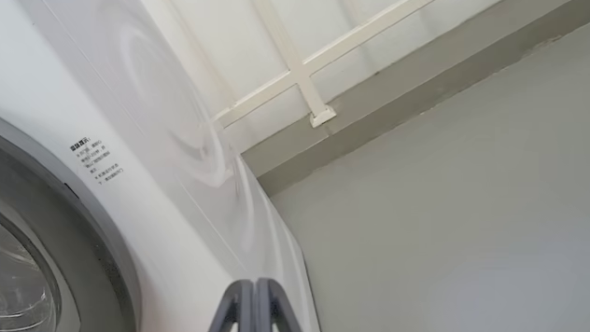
I'm wondering how far the spot at pixel (359, 278) is from the spot at pixel (126, 46). (in cm) Just the number.
52.0
Is the spot at pixel (63, 52) nearer to the point the photo was taken from than the spot at pixel (386, 73)?
Yes
Work out how far the spot at pixel (462, 121) is from the camera's viewpoint. (in cm) Just the number.
104.3
Work out how far the spot at pixel (359, 278) is from the camera's viewpoint. (in cm) Just the number.
78.8
